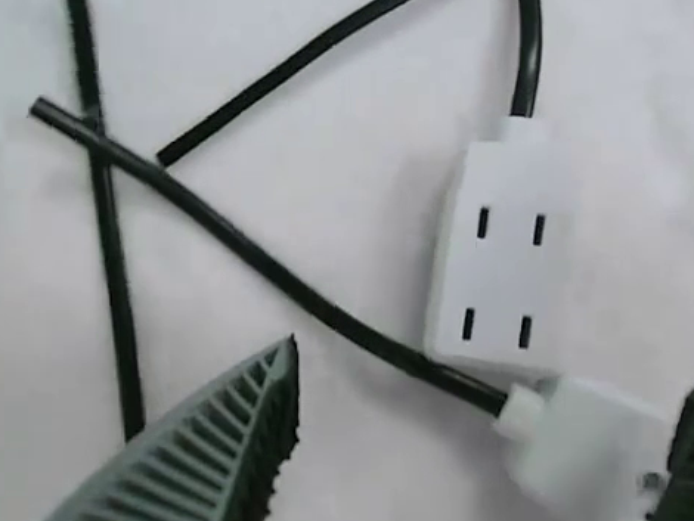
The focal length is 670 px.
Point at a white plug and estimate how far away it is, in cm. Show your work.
Location: (501, 257)
Opposite edges: (488, 372), (514, 116)
Span in the image = sqrt((514 - 488)**2 + (372 - 116)**2) = 257 px
Real span ~ 5.3 cm
Distance from the camera = focal length * real span / span in the image = 670 * 5.3 / 257 = 13.8 cm
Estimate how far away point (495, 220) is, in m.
0.138
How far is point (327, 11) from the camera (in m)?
0.147
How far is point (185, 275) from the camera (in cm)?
15.2
